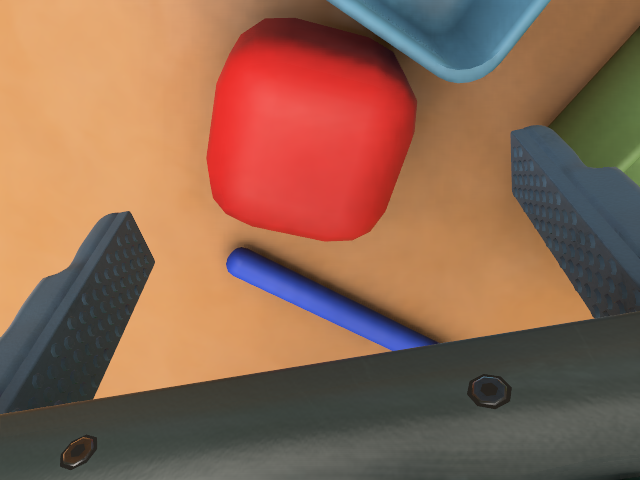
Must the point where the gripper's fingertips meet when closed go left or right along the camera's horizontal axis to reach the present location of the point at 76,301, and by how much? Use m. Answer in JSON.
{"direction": "left", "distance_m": 0.056}

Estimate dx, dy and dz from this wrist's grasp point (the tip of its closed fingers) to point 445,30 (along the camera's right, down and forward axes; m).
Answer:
(0.042, -0.058, 0.018)

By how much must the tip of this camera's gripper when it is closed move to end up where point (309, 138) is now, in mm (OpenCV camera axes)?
(-2, -16, -15)

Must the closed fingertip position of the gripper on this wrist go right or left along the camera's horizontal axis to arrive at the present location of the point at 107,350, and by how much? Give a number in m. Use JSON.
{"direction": "left", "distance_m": 0.052}

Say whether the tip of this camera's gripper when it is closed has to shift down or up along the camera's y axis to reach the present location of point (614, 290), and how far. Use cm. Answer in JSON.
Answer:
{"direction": "down", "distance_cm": 2.1}

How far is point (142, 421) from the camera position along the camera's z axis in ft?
0.22

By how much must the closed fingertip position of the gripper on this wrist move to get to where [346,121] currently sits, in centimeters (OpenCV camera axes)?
(0.7, -2.0, -1.7)

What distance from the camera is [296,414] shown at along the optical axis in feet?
0.20

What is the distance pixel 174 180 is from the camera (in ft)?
0.69

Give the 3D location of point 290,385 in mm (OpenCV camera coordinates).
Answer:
(-4, 18, 65)

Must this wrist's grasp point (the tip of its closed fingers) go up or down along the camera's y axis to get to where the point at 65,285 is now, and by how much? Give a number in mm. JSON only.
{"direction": "down", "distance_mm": 22}

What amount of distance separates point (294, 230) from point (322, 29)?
61 mm

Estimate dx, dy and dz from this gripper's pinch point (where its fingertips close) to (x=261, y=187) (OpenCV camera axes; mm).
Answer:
(-16, -3, -7)

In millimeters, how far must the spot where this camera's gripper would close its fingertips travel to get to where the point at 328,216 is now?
6

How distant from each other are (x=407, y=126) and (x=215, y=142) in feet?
0.18

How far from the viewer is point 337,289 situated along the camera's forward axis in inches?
9.57

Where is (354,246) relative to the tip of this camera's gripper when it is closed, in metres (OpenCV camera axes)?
(0.016, 0.014, 0.077)

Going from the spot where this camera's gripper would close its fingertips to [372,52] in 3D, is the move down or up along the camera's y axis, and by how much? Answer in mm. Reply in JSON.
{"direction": "up", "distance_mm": 42}

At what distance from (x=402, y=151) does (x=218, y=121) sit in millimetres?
53

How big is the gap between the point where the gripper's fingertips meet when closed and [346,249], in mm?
81
